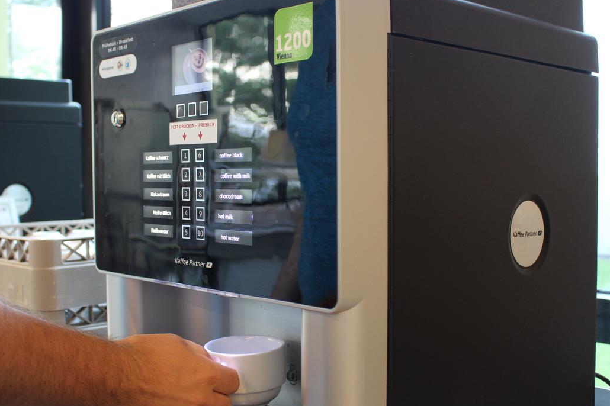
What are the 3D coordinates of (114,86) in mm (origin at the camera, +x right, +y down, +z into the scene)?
(-174, -106, 636)

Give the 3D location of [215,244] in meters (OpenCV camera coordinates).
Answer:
(-0.07, 0.03, 0.54)

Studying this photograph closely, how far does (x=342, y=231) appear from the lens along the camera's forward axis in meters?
0.45

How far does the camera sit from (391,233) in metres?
0.47

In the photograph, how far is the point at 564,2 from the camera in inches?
26.2

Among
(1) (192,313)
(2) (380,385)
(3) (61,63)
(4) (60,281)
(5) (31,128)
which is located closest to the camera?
(2) (380,385)

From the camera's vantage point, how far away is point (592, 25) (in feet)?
3.33

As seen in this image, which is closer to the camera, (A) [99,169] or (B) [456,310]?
(B) [456,310]

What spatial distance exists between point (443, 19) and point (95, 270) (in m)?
0.55

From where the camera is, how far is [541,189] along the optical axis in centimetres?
59

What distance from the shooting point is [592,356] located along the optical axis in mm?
663

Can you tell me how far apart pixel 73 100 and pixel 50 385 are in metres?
1.73

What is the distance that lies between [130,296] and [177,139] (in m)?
0.18

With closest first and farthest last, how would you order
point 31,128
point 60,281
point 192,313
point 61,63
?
point 192,313 < point 60,281 < point 31,128 < point 61,63

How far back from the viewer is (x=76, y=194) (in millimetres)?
1554

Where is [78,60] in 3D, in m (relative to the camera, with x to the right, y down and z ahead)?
(-0.68, -0.43, 2.09)

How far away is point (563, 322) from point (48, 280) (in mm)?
570

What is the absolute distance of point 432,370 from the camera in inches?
19.9

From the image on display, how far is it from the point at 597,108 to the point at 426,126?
10.4 inches

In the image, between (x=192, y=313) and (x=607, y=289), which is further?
(x=607, y=289)

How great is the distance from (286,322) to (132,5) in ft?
4.61

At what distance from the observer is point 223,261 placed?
1.76 feet
